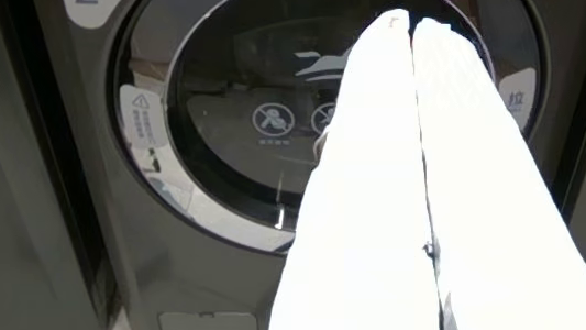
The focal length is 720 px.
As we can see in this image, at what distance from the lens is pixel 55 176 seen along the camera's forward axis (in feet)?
3.429

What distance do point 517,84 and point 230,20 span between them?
1.196 feet

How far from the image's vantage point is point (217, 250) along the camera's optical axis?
1095 millimetres

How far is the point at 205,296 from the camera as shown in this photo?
117.7cm

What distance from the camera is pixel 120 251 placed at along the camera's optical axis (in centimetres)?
110.7

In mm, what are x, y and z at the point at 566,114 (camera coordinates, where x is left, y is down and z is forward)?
(-368, -67, 949)

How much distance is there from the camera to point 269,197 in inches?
40.44

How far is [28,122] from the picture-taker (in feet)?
3.127

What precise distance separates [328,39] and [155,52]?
0.200 m

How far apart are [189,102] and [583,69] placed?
503mm

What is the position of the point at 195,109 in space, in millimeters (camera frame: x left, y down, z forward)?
(121, -71, 909)

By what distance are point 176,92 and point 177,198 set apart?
179 mm

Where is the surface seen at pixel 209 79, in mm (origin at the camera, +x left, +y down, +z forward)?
(100, -104, 875)

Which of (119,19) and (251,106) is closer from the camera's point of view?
(119,19)

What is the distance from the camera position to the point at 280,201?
1.035 m

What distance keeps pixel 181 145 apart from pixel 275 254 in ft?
0.811

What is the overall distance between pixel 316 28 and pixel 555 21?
285mm

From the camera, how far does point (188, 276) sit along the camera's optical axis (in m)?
1.141

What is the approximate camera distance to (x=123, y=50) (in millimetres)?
836
